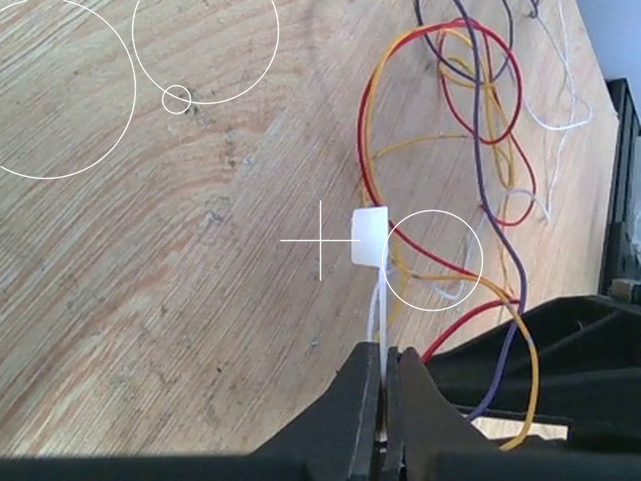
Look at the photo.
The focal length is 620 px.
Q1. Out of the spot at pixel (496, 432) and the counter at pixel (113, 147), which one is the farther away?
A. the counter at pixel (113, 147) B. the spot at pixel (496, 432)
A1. B.

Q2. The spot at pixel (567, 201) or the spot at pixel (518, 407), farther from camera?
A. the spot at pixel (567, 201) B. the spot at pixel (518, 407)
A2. A.

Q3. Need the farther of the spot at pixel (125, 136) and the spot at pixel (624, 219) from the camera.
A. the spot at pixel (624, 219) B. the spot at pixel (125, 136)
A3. A.

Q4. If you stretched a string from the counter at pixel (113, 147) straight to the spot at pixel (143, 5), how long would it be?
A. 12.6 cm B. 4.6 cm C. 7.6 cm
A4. B.

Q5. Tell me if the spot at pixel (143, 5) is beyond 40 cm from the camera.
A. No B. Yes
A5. A.

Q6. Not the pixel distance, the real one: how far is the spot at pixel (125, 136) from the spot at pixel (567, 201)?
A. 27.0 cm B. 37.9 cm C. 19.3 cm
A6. B.

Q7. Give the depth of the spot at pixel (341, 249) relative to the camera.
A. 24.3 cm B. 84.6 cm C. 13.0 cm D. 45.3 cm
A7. A.

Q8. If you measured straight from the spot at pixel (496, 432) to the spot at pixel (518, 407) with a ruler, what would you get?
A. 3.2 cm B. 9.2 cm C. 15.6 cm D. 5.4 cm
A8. C.

